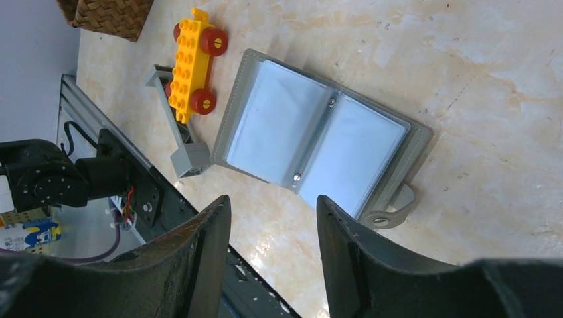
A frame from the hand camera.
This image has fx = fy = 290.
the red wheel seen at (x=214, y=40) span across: 1.1 inches.
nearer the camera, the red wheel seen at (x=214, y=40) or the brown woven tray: The red wheel.
